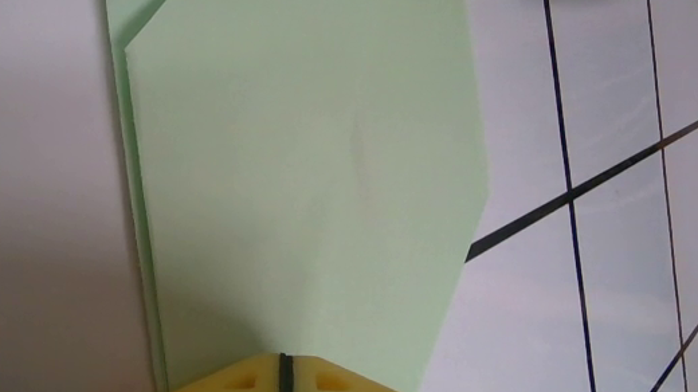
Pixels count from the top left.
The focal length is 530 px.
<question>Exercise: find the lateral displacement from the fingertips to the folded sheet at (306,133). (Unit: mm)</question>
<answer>4 mm to the right.</answer>
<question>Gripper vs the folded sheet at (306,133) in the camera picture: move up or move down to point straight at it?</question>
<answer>Up.</answer>
